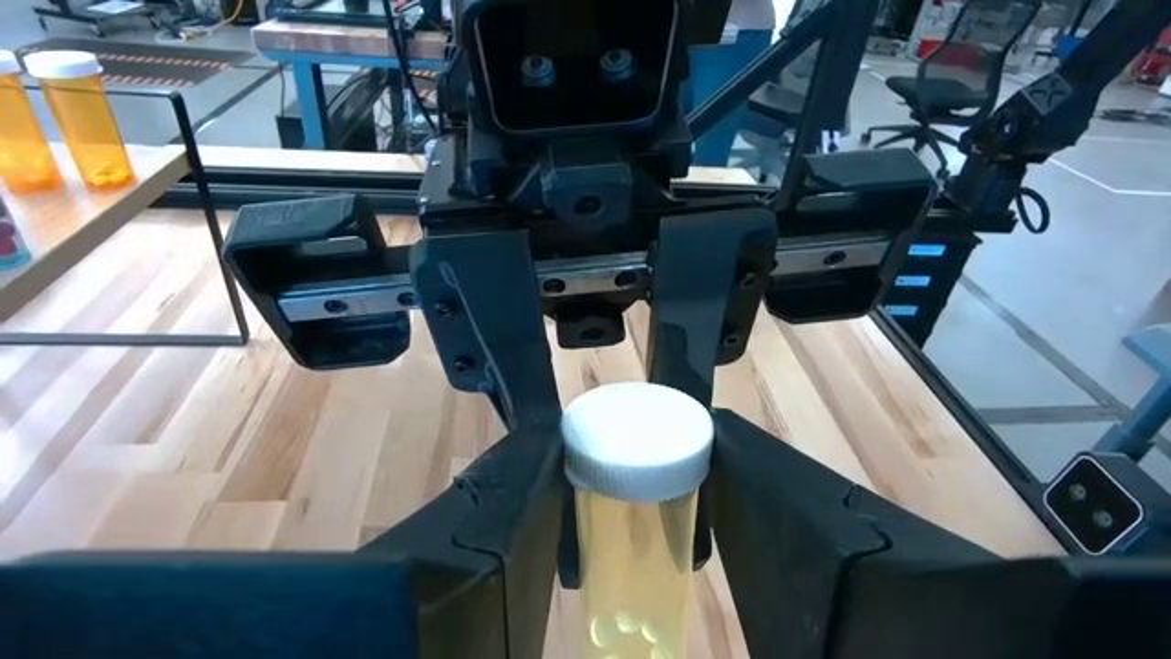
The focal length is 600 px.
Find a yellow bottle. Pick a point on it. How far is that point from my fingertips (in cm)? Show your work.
Where the fingertips would meet: at (644, 438), depth: about 11.0 cm
Yellow bottle: at (66, 70), depth: about 27.8 cm
Forward = object depth - fingertip depth = 27.8 - 11.0 = 16.8 cm
Right of the fingertips: about -25.7 cm
Down from the fingertips: about -14.4 cm
Straight-line distance = sqrt(forward^2 + right^2 + down^2) = sqrt(16.8^2 + (-25.7)^2 + (-14.4)^2) = 33.9 cm
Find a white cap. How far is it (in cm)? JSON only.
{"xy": [635, 427], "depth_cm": 10.2}
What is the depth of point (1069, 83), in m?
0.622
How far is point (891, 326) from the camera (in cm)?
52.9
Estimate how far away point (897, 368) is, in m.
0.478
